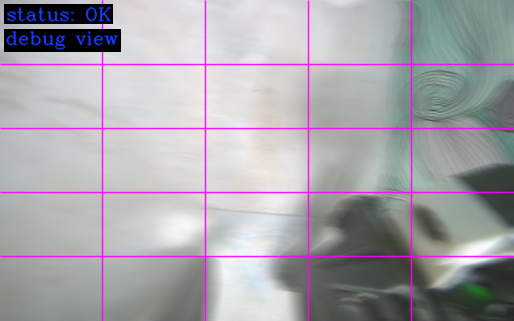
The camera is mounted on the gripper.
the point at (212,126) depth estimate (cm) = 9
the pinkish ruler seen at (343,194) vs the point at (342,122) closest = point at (342,122)
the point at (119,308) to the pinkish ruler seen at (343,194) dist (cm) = 26
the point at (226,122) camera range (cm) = 10
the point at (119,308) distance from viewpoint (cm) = 7
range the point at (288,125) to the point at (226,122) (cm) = 6
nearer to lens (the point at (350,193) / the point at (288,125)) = point at (288,125)
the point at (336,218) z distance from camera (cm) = 20
